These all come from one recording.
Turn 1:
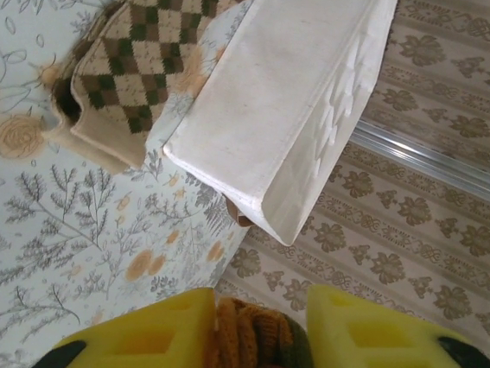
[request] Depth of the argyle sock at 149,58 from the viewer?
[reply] About 0.23 metres
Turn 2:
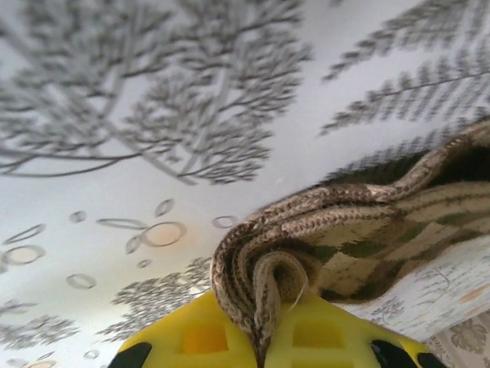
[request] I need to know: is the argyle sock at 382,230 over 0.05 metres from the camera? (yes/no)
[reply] Yes
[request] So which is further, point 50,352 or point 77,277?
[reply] Point 50,352
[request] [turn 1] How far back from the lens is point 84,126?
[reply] About 0.20 metres
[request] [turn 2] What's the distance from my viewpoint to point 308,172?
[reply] About 0.07 metres
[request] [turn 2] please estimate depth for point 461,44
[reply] About 0.06 metres
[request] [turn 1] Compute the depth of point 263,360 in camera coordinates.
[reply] About 0.09 metres
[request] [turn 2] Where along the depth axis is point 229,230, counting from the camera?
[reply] About 0.08 metres
